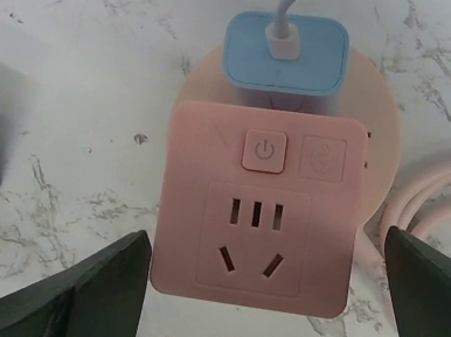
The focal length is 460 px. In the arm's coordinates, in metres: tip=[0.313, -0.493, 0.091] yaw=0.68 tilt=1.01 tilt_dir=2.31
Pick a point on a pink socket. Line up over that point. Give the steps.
Pink socket: pixel (259, 216)
Where the gripper would land: (265, 240)
Offset right in the picture: about 0.001 m
Offset up in the picture: about 0.007 m
Picture right, in the arm's axes = (cos(yaw), sin(yaw)) = (cos(0.68), sin(0.68)) = (0.778, 0.629)
Picture up, in the arm's axes = (-sin(yaw), cos(yaw)) = (-0.629, 0.778)
Move = offset right * picture right + offset up * picture up = 0.001 * (0.778, 0.629) + 0.007 * (-0.629, 0.778) = (-0.004, 0.006) m
New position = tip + move = (0.313, -0.493) + (-0.004, 0.006) = (0.309, -0.487) m
Length of the move = sqrt((-0.004)^2 + 0.006^2) = 0.007 m
Lined up before moving (within 0.02 m)? 0.007 < 0.02, so yes
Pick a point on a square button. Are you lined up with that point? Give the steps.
Square button: pixel (265, 147)
Where the gripper would land: (265, 240)
Offset right in the picture: about 0.003 m
Offset up in the picture: about 0.027 m
Picture right, in the arm's axes = (cos(yaw), sin(yaw)) = (cos(0.68), sin(0.68)) = (0.778, 0.629)
Picture up, in the arm's axes = (-sin(yaw), cos(yaw)) = (-0.629, 0.778)
Move = offset right * picture right + offset up * picture up = 0.003 * (0.778, 0.629) + 0.027 * (-0.629, 0.778) = (-0.015, 0.023) m
New position = tip + move = (0.313, -0.493) + (-0.015, 0.023) = (0.298, -0.470) m
Length of the move = sqrt((-0.015)^2 + 0.023^2) = 0.027 m
Lined up (within 0.02 m)? 0.027 >= 0.02, so no
